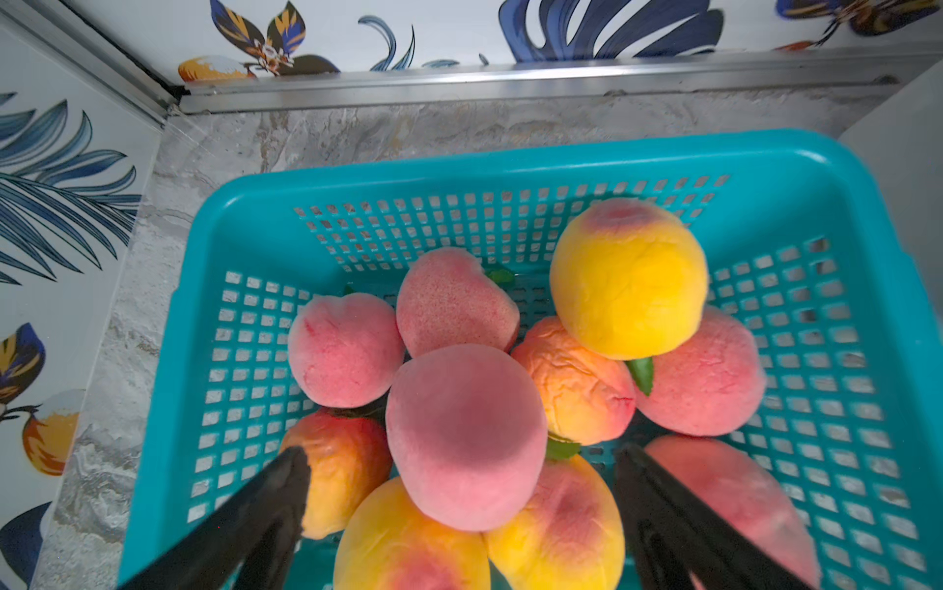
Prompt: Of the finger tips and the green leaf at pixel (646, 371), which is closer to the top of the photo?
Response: The green leaf at pixel (646, 371).

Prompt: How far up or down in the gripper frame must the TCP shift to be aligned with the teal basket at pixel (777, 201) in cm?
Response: Up: 4.4 centimetres.

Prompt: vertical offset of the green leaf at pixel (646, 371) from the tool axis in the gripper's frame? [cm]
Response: Down: 3.7 centimetres.

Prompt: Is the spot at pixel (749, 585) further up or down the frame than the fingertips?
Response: Down.

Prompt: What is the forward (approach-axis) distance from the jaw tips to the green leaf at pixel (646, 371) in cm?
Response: 7.8 centimetres.

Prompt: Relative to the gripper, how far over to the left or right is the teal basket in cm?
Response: Right: 16.6 centimetres.

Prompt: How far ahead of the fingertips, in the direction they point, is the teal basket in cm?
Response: 11.0 centimetres.

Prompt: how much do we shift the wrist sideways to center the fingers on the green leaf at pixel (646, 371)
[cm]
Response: Right: 10.1 centimetres.

